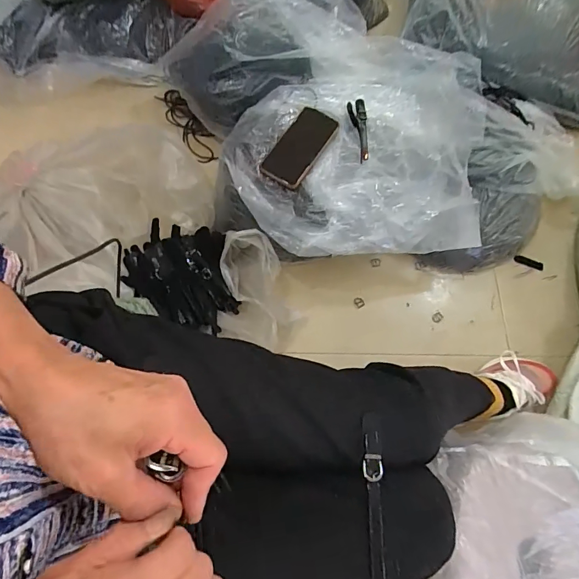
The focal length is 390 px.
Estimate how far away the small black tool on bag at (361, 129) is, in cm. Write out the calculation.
Endpoints: (355, 100), (368, 159)
Real size ~ 11.3 cm
Size in the image = sqrt((368 - 355)**2 + (159 - 100)**2) = 60 px
Depth = focal length * real size / size in the image = 390 * 11.3 / 60 = 73.5 cm
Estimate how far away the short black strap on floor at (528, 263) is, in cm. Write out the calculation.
Endpoints: (514, 257), (543, 268)
Real size ~ 6.9 cm
Size in the image = sqrt((543 - 514)**2 + (268 - 257)**2) = 31 px
Depth = focal length * real size / size in the image = 390 * 6.9 / 31 = 86.8 cm
